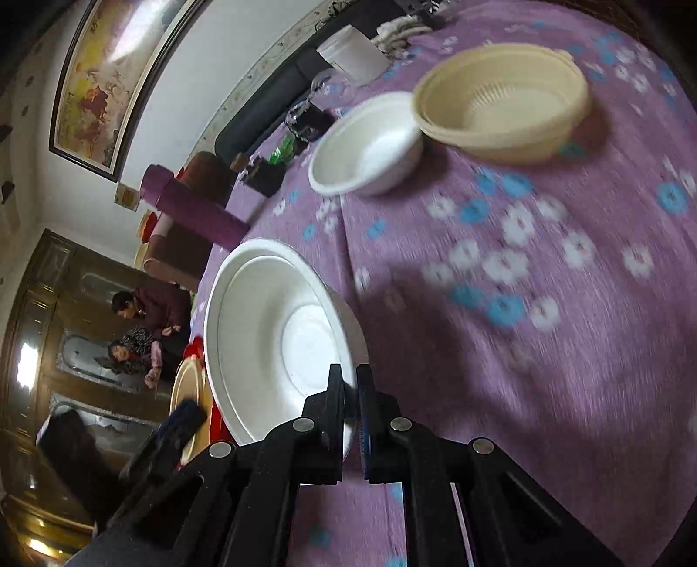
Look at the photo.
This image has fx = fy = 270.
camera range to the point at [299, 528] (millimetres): 165
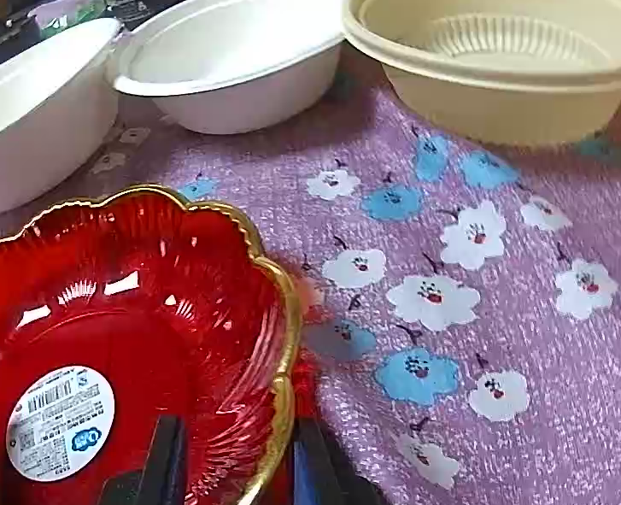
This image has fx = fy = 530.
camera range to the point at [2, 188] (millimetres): 218
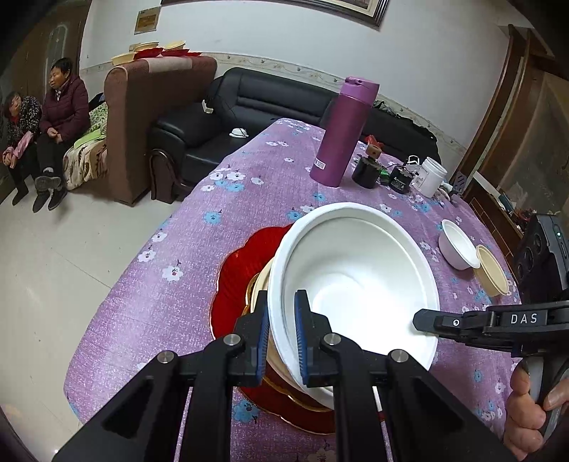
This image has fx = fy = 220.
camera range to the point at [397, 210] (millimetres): 428
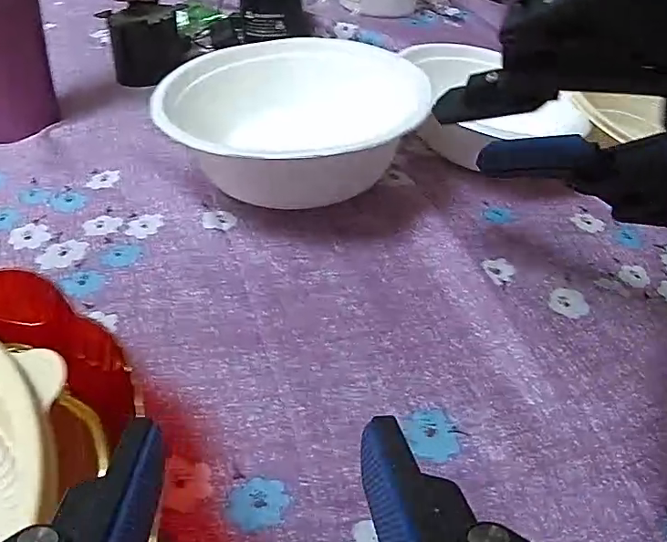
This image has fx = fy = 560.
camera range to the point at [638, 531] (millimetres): 174
